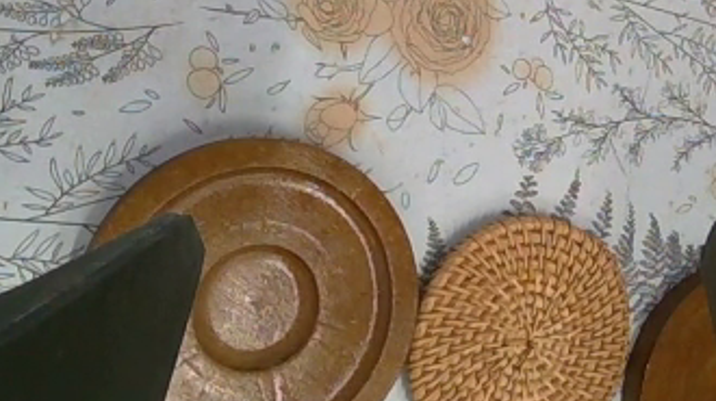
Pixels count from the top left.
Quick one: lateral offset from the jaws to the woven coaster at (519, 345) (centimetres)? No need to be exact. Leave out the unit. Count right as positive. +2
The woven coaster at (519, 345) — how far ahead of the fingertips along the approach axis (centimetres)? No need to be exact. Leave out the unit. 6
